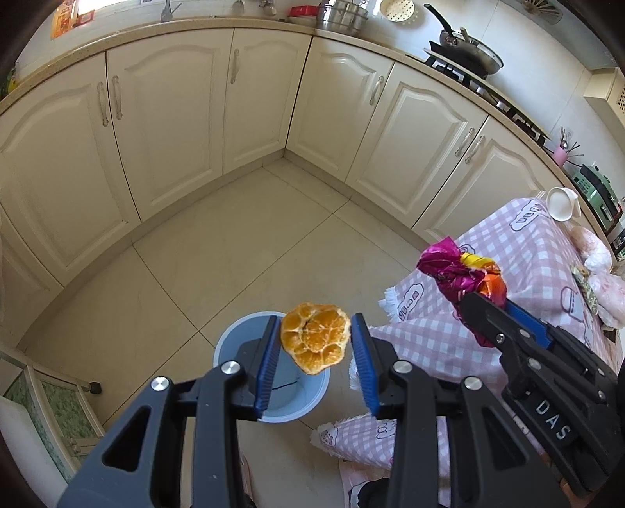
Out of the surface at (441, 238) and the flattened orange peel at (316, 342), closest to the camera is the flattened orange peel at (316, 342).
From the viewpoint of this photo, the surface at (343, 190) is 124.1cm away.
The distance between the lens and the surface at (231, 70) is 62.6cm.
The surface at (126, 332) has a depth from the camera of 61.5cm.
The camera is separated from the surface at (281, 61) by 75.1cm.
